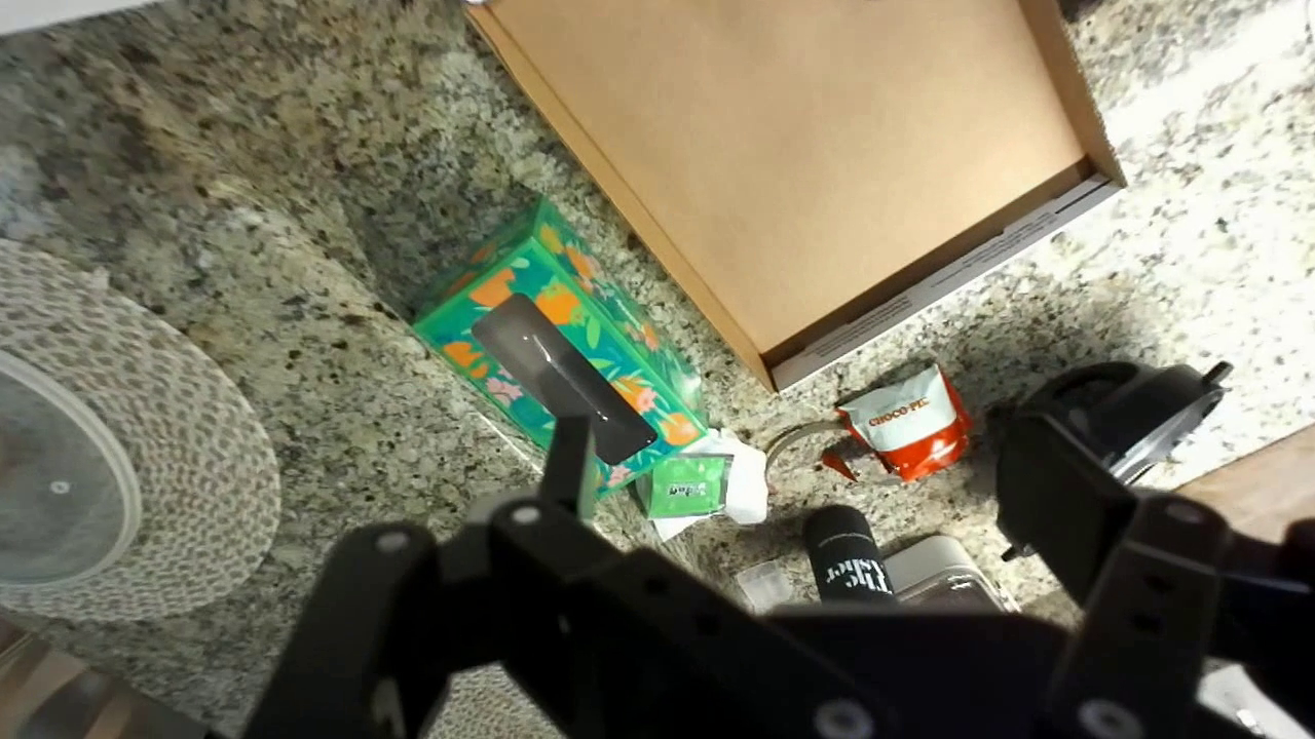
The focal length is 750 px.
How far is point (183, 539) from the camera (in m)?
0.629
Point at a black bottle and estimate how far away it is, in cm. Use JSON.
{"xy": [846, 554], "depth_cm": 76.2}
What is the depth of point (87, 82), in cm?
44.4
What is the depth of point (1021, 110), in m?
0.586
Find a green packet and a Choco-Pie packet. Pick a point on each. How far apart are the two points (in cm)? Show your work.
Green packet: pixel (688, 487), depth ≈ 73.4 cm
Choco-Pie packet: pixel (910, 422), depth ≈ 70.0 cm
Offset across the image ≈ 21.5 cm
Depth offset = 73.4 - 70.0 = 3.4 cm
Distance = sqrt(offset across the image^2 + depth offset^2) = sqrt(21.5^2 + 3.4^2) = 21.8 cm
